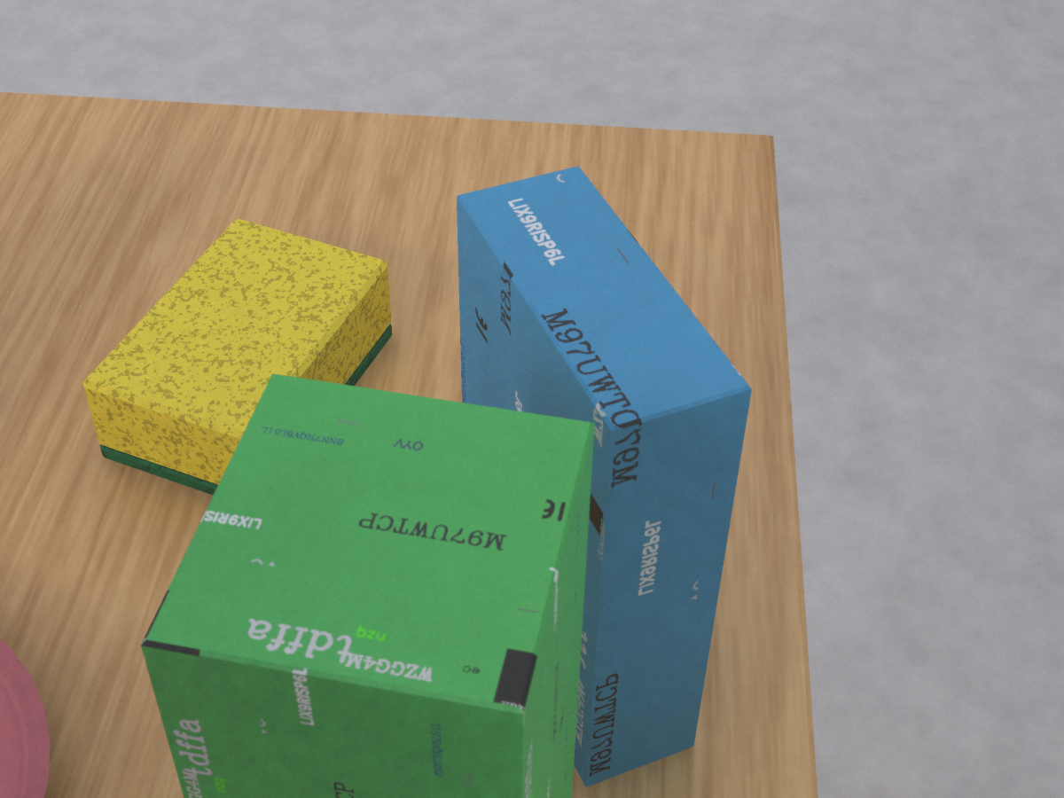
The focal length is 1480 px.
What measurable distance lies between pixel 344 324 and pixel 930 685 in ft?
3.339

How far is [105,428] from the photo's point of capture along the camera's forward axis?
53.4cm

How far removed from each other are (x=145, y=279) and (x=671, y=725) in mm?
309

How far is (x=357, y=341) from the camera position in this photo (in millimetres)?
567

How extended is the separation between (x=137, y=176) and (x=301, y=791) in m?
0.449

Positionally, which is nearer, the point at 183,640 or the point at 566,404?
the point at 183,640

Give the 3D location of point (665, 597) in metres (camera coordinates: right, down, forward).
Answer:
(0.036, 0.054, 0.399)

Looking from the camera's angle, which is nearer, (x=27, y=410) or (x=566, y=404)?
(x=566, y=404)

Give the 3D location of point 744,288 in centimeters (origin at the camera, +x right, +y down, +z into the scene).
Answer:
(9.0, -4.7, 62.4)

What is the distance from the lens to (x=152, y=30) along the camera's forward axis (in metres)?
2.257

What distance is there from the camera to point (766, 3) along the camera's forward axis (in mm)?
2343

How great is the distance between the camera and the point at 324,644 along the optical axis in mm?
262

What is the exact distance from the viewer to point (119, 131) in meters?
0.701

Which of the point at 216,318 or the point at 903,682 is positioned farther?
the point at 903,682

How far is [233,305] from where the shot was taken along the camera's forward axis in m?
0.552

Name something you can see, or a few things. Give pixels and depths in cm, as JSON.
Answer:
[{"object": "box", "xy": [656, 443], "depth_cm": 35.3}]

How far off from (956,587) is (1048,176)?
0.765m

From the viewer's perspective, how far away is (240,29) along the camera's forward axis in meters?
2.263
